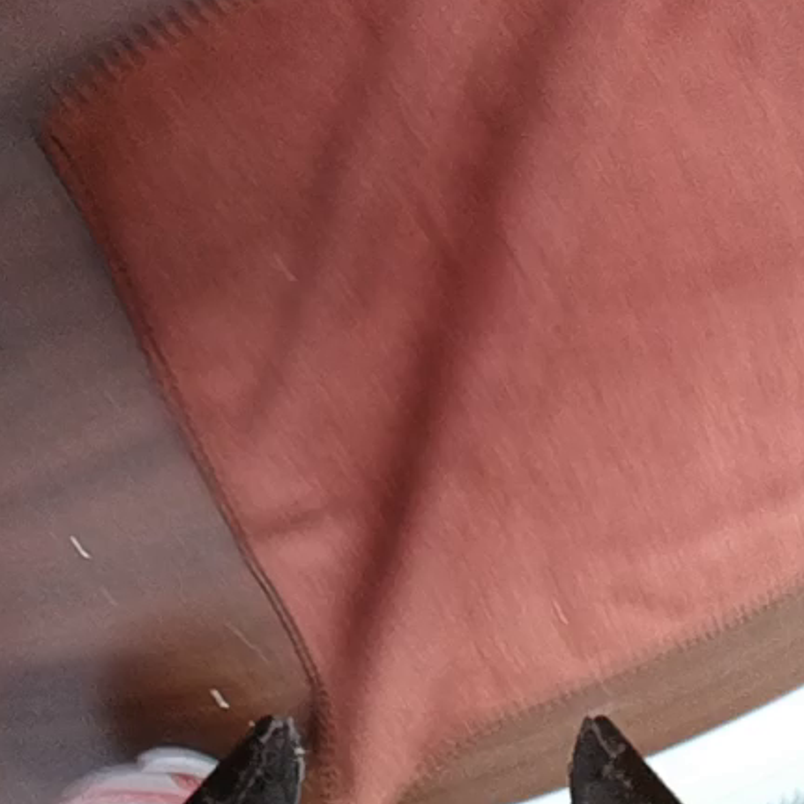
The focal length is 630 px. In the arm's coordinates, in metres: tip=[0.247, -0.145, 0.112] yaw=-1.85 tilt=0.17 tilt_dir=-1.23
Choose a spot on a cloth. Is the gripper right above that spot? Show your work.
Cloth: at (564, 294)
Going straight down, the gripper lands at: (384, 488)
Gap right in the image ≈ 0.054 m
Gap up in the image ≈ 0.059 m
Image right, in the arm's axes = (cos(yaw), sin(yaw)) = (cos(-1.85), sin(-1.85)) = (-0.276, -0.961)
Image up, in the arm's axes = (-sin(yaw), cos(yaw)) = (0.961, -0.276)
Move = gap right · image right + gap up · image up = 0.054 · (-0.276, -0.961) + 0.059 · (0.961, -0.276) = (0.042, -0.068) m
Target = tip + move = (0.247, -0.145) + (0.042, -0.068) = (0.289, -0.213) m
Length of the move = √(0.042² + (-0.068)²) = 0.080 m
Lined up (within 0.02 m)? 0.080 ≥ 0.02, so no
